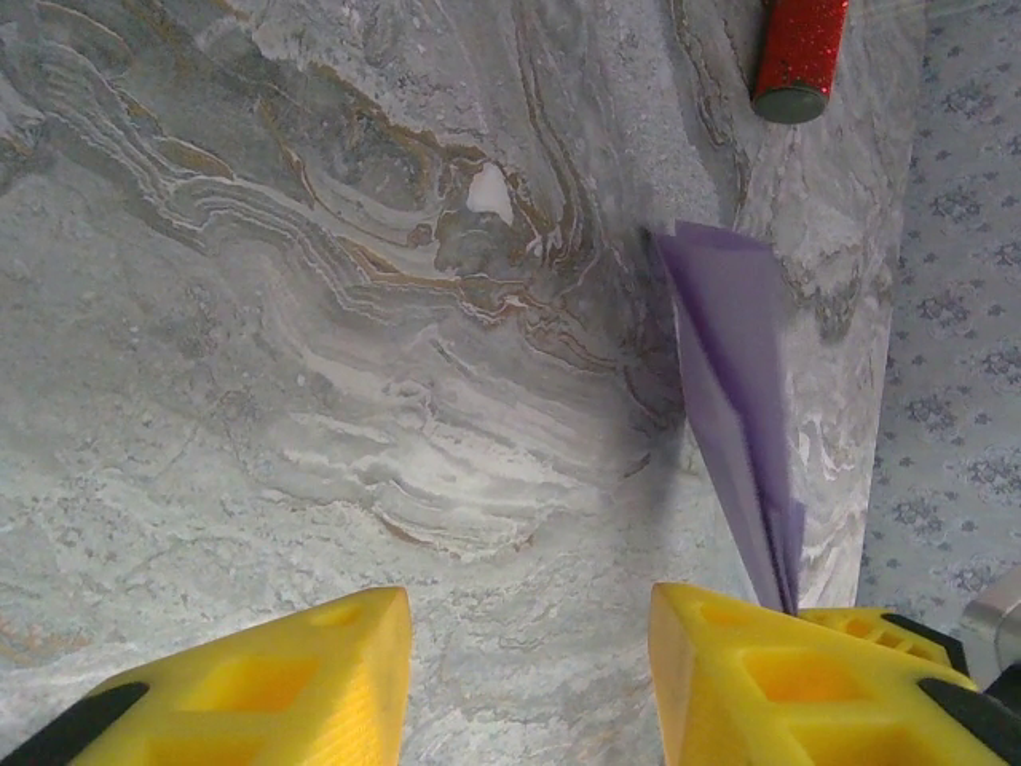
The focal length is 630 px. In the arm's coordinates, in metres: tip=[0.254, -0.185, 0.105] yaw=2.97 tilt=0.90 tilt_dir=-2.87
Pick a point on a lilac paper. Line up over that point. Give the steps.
Lilac paper: at (707, 254)
Spot straight below the gripper: (243, 500)
Gap right in the picture ~ 0.226 m
Gap up in the picture ~ 0.076 m
Picture right, in the arm's axes = (cos(yaw), sin(yaw)) = (cos(2.97), sin(2.97)) = (-0.985, 0.171)
Picture up, in the arm's axes = (-sin(yaw), cos(yaw)) = (-0.171, -0.985)
Move = gap right * picture right + gap up * picture up = 0.226 * (-0.985, 0.171) + 0.076 * (-0.171, -0.985) = (-0.236, -0.036) m
New position = tip + move = (0.254, -0.185) + (-0.236, -0.036) = (0.018, -0.221) m
Length of the move = sqrt((-0.236)**2 + (-0.036)**2) = 0.239 m
Lined up before moving (within 0.02 m)? 0.239 >= 0.02, so no
